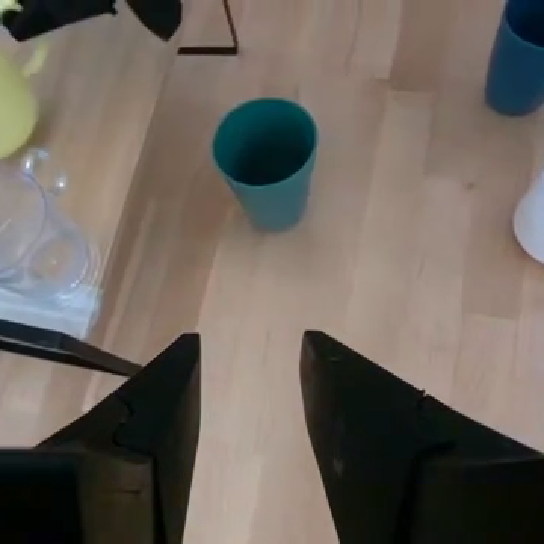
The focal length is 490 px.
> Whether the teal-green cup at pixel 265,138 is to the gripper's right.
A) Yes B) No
A
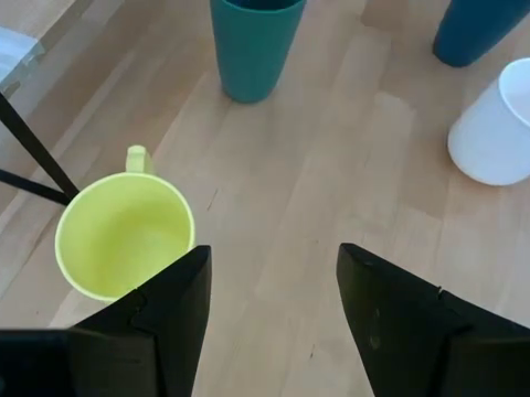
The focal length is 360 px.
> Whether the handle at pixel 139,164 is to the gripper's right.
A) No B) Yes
A
